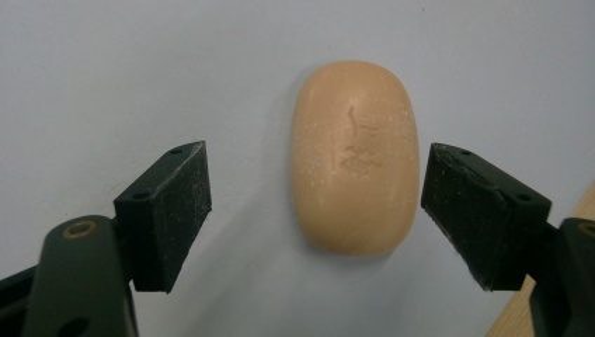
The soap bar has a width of 57 millimetres.
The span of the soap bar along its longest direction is 89 millimetres.
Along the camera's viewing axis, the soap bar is 128 millimetres out.
